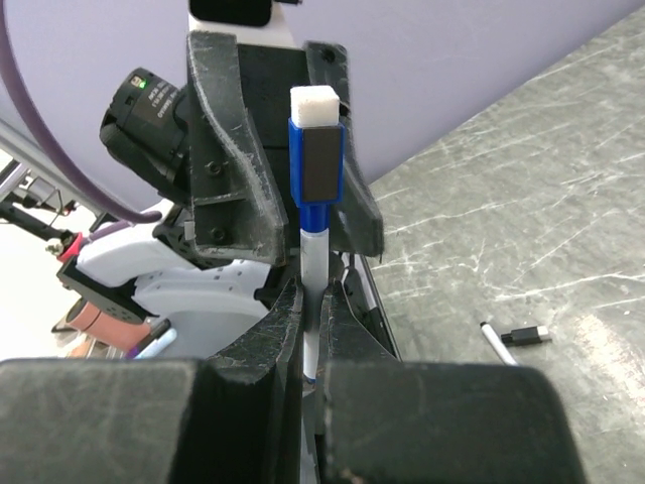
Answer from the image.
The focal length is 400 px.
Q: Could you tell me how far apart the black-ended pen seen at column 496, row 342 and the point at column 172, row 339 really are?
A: ~55.6 centimeters
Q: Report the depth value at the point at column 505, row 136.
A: The camera is 55.0 centimeters from the point at column 505, row 136.
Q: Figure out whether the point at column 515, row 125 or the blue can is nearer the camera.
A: I don't see the blue can anywhere in the frame.
